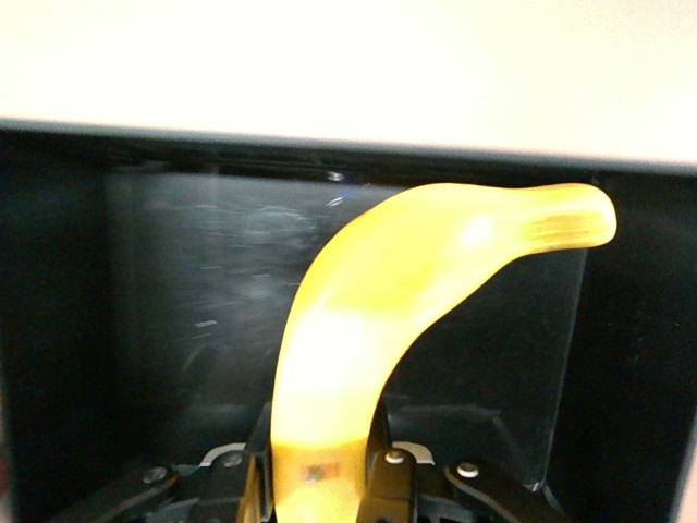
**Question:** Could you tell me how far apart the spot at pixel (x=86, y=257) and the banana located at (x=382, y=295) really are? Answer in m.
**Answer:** 0.212 metres

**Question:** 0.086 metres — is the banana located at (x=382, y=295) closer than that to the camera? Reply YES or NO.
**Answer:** NO

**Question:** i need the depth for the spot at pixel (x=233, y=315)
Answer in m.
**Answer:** 0.281 metres

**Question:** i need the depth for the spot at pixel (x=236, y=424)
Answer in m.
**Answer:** 0.298 metres

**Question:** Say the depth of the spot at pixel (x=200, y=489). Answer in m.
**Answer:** 0.110 metres

